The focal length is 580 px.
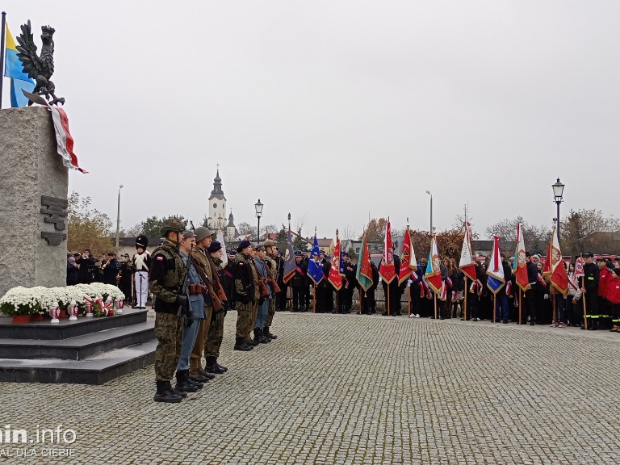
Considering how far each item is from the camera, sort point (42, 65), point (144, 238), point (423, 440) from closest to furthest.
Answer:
point (423, 440), point (42, 65), point (144, 238)

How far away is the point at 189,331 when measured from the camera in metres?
6.71

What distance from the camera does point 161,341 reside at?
6351 millimetres

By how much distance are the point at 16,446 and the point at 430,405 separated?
409 centimetres

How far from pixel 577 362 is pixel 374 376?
381cm

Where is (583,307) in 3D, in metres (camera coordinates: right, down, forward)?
(7.17, 1.98, 15.41)

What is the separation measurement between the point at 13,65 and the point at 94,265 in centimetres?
692

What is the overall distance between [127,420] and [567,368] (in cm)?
661

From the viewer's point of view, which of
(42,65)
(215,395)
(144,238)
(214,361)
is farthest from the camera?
(144,238)

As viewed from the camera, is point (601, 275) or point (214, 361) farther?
point (601, 275)

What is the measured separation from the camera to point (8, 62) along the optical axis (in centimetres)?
1450

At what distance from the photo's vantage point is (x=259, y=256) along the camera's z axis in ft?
36.1

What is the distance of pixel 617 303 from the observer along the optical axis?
14.5 meters

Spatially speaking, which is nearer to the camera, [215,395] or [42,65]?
[215,395]

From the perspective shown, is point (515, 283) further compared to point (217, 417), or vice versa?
point (515, 283)

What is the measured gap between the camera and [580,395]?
6974 millimetres

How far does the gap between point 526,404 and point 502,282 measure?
10.4m

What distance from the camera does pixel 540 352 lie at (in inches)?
420

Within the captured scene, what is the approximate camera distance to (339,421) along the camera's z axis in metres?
5.63

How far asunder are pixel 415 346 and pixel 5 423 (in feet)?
24.9

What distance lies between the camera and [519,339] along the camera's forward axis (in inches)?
498

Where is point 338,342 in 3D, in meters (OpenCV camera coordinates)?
(0.57, 2.20, 11.60)

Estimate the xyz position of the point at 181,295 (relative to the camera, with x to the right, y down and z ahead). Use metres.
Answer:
(-1.41, 0.69, 6.32)
